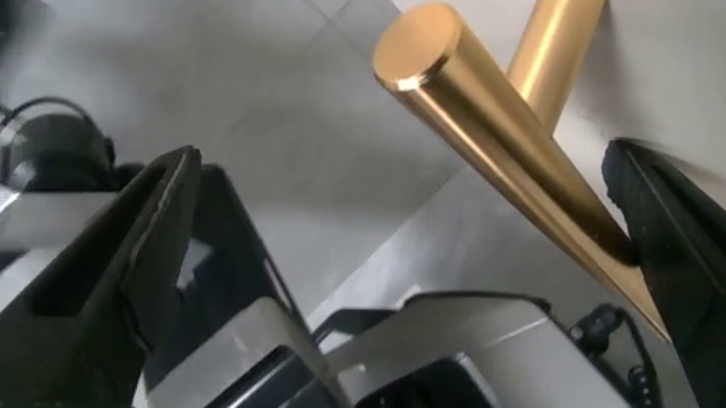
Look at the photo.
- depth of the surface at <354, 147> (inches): 30.3
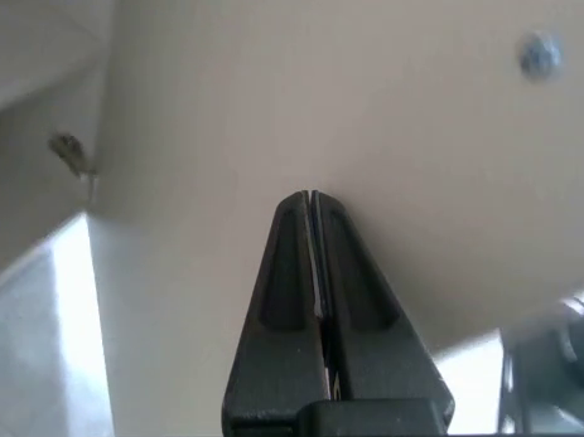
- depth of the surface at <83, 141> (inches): 18.5
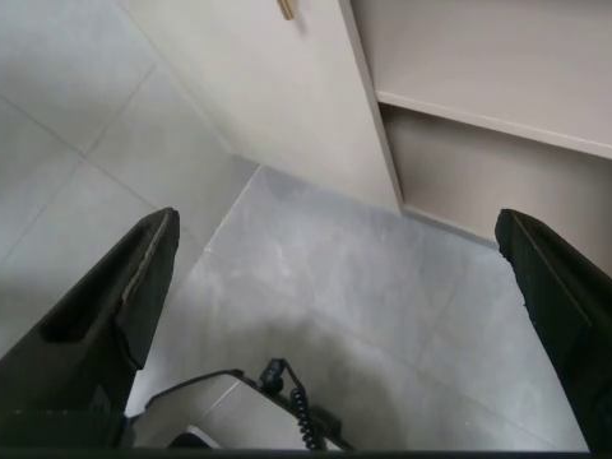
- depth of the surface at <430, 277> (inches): 31.3
